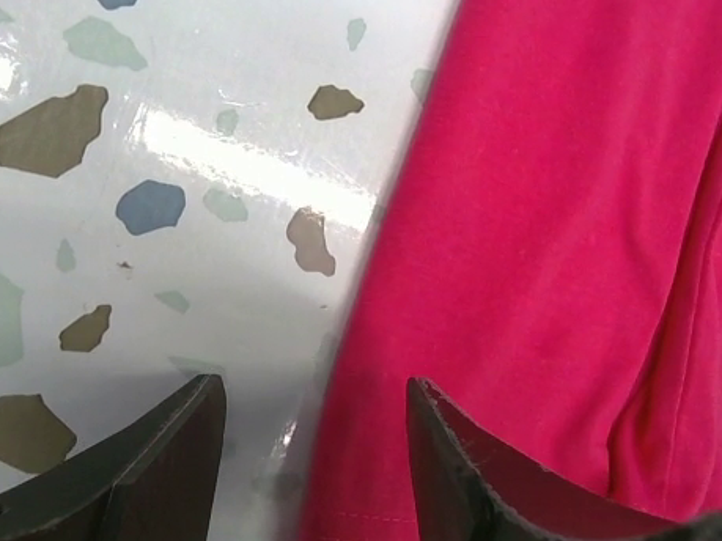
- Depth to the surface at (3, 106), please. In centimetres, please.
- 12.6cm
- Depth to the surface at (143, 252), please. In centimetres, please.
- 14.1cm
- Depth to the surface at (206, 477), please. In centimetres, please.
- 12.6cm
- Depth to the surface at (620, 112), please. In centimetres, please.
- 19.7cm
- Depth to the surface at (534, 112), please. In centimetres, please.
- 18.1cm
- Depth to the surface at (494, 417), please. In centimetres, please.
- 18.5cm
